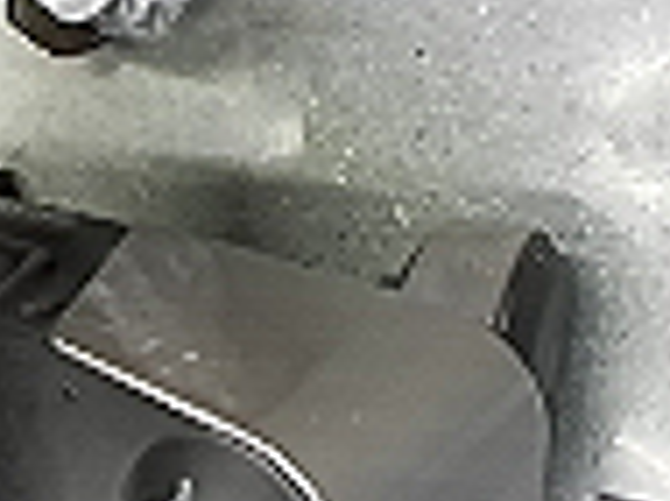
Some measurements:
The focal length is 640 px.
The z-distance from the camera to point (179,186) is 55.9cm.
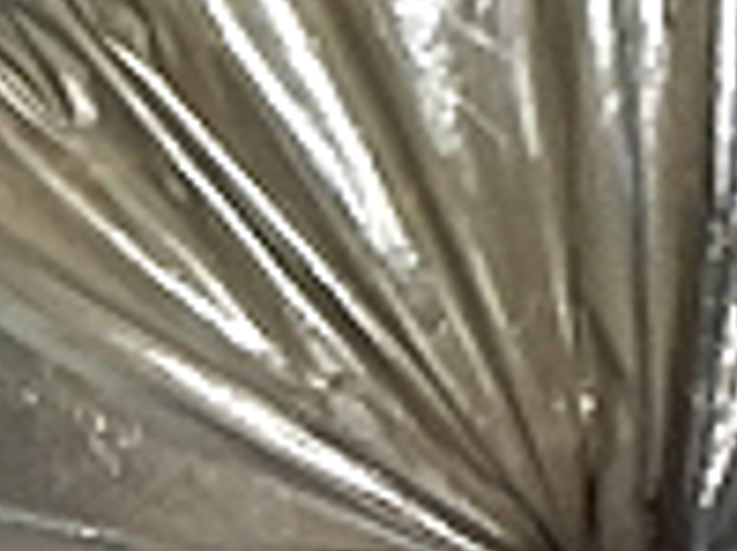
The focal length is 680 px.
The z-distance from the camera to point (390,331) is 13.1cm.
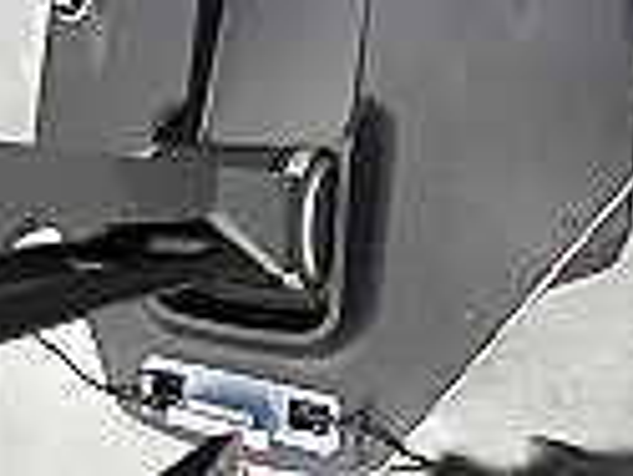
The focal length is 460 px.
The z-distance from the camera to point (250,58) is 50.6cm.
